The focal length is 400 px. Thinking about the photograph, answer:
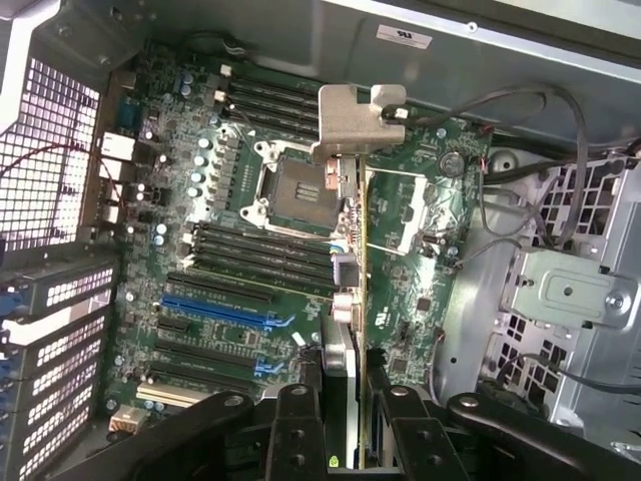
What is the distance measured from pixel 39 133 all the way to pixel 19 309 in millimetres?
104

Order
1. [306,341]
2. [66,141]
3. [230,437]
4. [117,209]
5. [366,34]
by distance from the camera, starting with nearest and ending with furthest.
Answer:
1. [230,437]
2. [366,34]
3. [66,141]
4. [117,209]
5. [306,341]

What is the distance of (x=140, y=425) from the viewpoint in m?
0.333

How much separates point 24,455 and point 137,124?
0.249 meters

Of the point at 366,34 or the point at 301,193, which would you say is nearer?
the point at 366,34

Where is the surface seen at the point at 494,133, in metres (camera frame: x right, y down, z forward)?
(0.154, -0.099, 0.346)

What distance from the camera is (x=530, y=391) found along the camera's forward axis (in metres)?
0.308

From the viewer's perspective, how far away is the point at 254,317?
34.0 centimetres

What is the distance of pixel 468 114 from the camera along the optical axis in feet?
1.064

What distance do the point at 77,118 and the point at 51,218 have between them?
0.231 feet

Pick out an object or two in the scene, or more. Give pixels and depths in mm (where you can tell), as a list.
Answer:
- empty CPU socket (295,185): 331 mm
- green motherboard (229,251): 334 mm
- gpu (359,262)

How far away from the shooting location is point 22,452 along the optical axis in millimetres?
252

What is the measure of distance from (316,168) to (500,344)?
0.233m

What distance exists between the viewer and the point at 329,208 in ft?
1.092

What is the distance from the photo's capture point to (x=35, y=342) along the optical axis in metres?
0.242

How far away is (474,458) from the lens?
0.097 meters

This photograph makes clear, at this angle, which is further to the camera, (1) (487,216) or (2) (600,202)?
(1) (487,216)

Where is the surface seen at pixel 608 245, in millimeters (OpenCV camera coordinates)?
(200, 0, 270)
